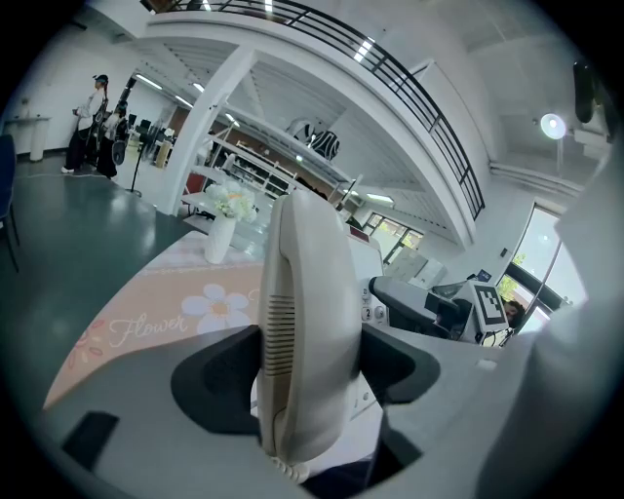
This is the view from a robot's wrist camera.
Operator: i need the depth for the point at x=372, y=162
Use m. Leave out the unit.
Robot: 2.68
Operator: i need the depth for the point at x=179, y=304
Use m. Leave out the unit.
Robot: 0.26
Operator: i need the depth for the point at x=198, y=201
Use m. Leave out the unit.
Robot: 1.62
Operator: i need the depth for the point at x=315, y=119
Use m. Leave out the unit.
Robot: 2.35
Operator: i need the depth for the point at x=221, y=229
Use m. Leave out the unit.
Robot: 0.39
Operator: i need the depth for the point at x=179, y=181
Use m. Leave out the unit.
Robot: 1.35
